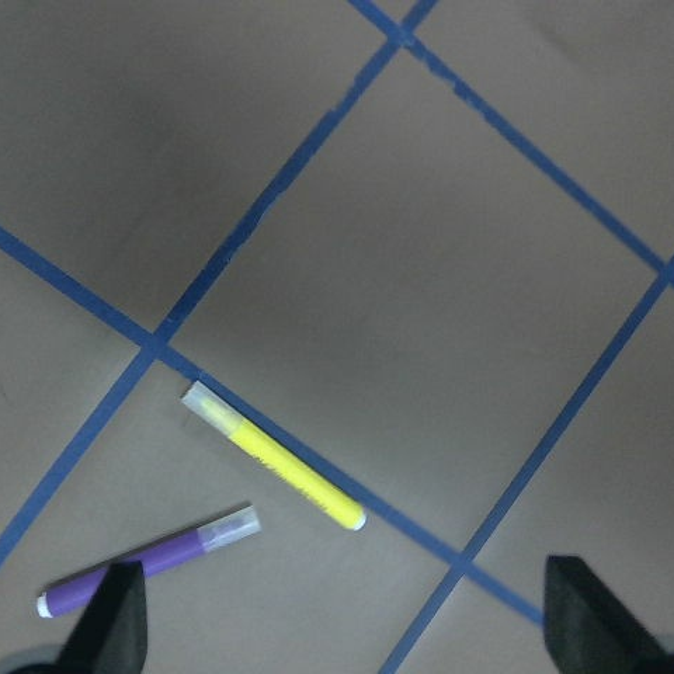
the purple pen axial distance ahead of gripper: 174 millimeters
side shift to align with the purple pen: left: 129 millimeters
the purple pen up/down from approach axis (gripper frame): down: 97 millimeters
